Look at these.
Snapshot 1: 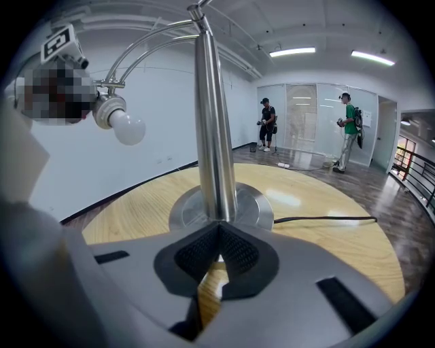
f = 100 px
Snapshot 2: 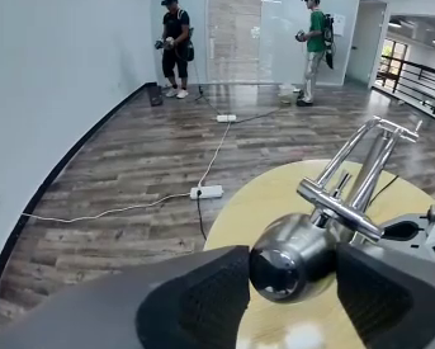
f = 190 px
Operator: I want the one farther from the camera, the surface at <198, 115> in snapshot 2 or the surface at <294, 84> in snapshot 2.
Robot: the surface at <294, 84> in snapshot 2
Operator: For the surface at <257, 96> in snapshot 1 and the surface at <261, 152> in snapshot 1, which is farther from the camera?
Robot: the surface at <257, 96> in snapshot 1
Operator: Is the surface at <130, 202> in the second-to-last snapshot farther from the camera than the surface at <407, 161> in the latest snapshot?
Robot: no
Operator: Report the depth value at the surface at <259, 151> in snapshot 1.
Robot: 326cm
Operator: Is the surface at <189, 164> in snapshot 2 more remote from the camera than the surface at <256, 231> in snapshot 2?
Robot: yes
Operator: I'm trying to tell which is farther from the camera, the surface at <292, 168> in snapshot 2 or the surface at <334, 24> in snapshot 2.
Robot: the surface at <334, 24> in snapshot 2
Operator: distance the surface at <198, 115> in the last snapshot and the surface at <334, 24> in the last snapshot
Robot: 376cm
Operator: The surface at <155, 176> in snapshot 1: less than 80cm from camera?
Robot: no
